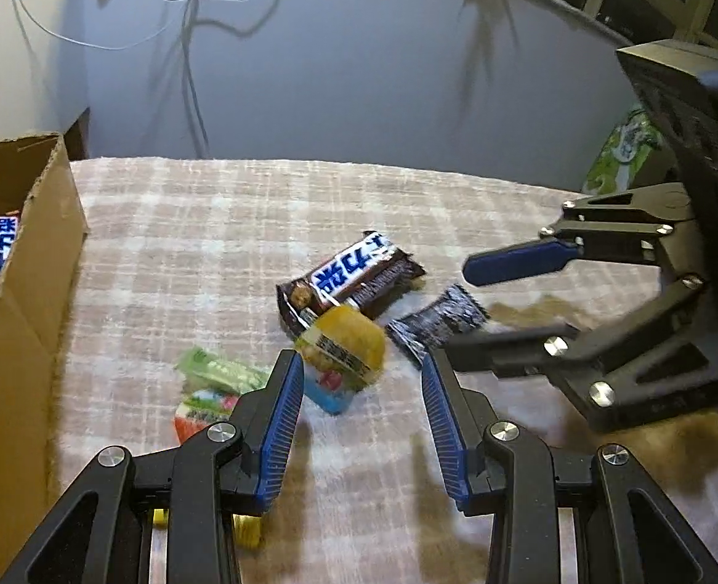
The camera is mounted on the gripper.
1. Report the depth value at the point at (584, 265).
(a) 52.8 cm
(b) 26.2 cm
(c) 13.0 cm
b
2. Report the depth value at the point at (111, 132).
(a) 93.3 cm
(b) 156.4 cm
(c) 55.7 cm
c
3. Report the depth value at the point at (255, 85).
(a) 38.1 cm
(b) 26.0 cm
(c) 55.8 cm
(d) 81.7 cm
c
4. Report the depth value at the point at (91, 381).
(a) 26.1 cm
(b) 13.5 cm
b
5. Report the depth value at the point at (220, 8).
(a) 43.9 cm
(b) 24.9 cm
a
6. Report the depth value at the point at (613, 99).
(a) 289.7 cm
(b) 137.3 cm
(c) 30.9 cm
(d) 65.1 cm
d
